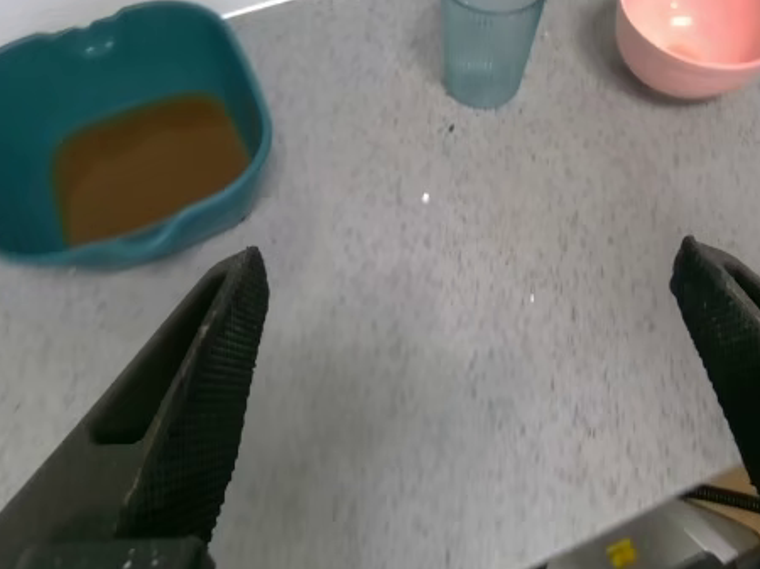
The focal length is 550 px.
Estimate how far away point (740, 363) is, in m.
0.097
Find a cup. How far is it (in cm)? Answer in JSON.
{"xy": [492, 41], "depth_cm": 41.6}
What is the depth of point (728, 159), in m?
0.475
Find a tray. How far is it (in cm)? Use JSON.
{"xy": [2, 83], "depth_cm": 41.4}
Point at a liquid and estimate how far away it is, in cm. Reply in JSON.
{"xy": [154, 159], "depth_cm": 46.4}
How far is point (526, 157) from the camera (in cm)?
47.4
